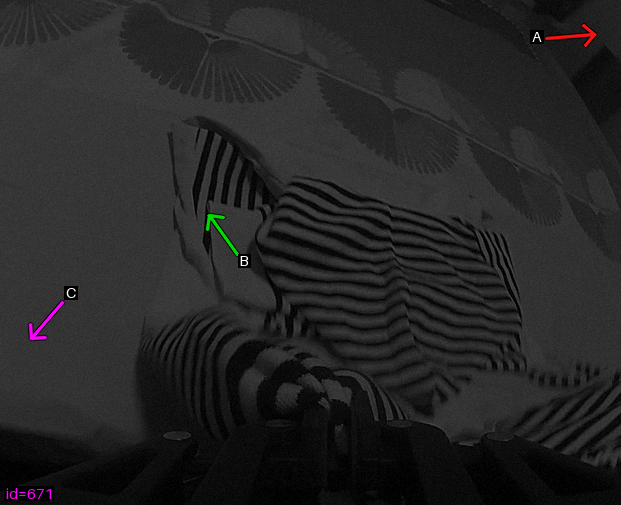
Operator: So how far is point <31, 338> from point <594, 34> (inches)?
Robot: 75.8 inches
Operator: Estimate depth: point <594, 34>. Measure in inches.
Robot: 55.3 inches
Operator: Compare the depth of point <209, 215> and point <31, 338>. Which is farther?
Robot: point <209, 215>
